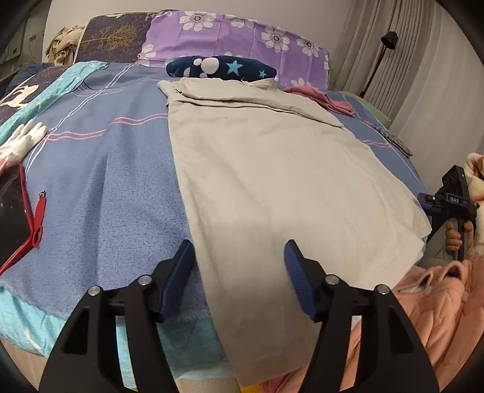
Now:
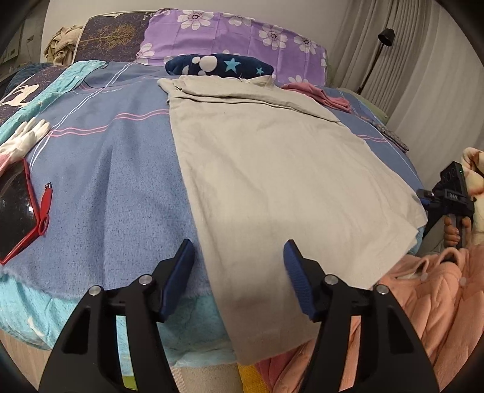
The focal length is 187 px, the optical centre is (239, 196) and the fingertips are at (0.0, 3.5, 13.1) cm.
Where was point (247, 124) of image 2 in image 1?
[249, 129]
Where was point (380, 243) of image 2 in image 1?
[386, 255]
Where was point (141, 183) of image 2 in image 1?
[136, 195]
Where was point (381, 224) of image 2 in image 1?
[386, 234]
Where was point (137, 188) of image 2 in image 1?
[132, 200]
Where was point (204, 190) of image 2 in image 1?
[203, 204]
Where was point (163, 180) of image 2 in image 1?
[159, 192]
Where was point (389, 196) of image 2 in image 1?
[394, 205]
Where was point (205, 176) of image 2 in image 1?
[204, 189]
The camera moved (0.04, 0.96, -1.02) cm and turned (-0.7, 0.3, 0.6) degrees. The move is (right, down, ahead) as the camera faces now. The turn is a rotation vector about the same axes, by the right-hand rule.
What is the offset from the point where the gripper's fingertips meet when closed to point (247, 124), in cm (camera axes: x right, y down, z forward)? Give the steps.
Match in image 1: (249, 129)
Lens distortion: small
With the camera's turn undone = (249, 129) rotated by (0.7, -0.3, -0.6) degrees = (247, 126)
Parallax in y = 126 - 124 = 2 px, too small to triangulate
Depth ~ 25.1 cm
Right of the camera ~ 1.1 cm
Down from the camera ~ -10.3 cm
Offset = (right, down, depth) - fingertips = (1.1, -10.3, 25.1) - (0.0, 3.5, 13.1) = (1.1, -13.8, 12.0) cm
Between the fingers? no
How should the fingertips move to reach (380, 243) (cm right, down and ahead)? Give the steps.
Match in image 1: (386, 255)
Lens distortion: too large to triangulate
Depth ~ 14.4 cm
Right of the camera ~ 14.1 cm
Down from the camera ~ 4.7 cm
Offset = (right, down, depth) - fingertips = (14.1, 4.7, 14.4) - (0.0, 3.5, 13.1) = (14.1, 1.2, 1.3) cm
Between the fingers? no
